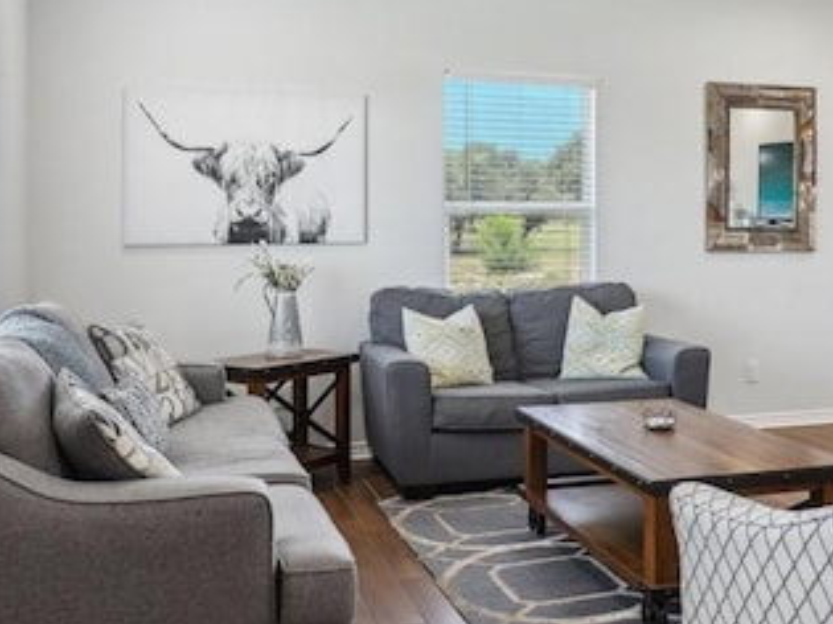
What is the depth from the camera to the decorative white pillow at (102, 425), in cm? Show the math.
Edge pixels: (57, 372), (160, 479)
Real span parallel to the image plane ≈ 33.1 cm
Span in the image = √((160 − 57)² + (479 − 372)²) = 149 px
Focal length ≈ 1010 px
Distance from the camera = focal length × real span ÷ span in the image = 1010 × 33.1 ÷ 149 = 224.4 cm
